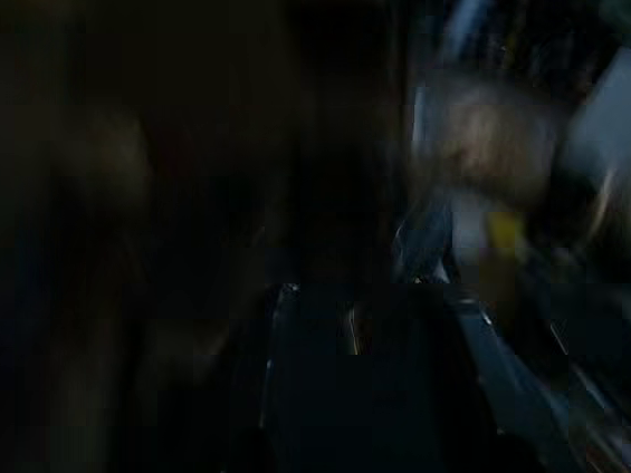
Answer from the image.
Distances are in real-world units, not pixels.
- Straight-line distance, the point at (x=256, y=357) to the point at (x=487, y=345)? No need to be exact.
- ~37 mm.
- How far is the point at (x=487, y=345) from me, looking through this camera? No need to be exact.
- ~73 mm.
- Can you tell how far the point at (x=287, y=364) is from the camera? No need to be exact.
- ~72 mm.
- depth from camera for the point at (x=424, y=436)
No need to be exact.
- ~64 mm.
